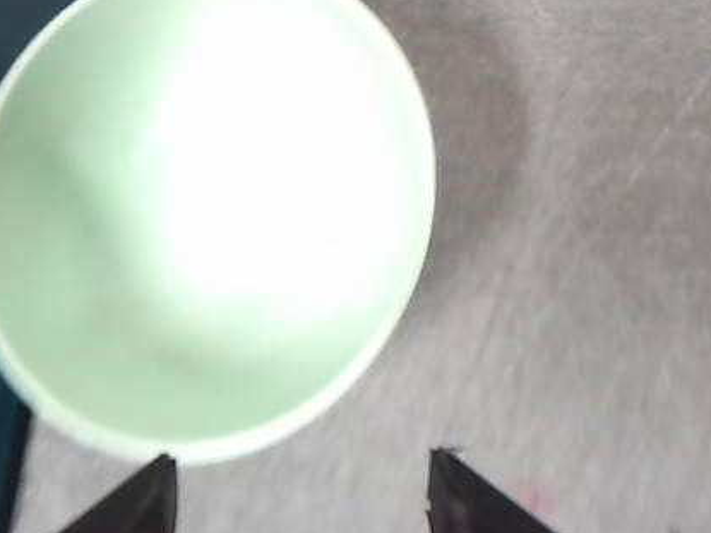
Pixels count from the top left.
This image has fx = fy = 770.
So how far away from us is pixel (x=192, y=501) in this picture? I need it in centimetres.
25.1 cm.
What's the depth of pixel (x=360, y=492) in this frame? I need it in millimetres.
239 mm.
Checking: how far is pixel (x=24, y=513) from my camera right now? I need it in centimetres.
26.2 cm.
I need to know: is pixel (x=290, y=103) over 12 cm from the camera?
Yes.
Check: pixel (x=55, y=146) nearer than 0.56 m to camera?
Yes.
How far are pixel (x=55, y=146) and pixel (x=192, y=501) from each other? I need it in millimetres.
123 mm.
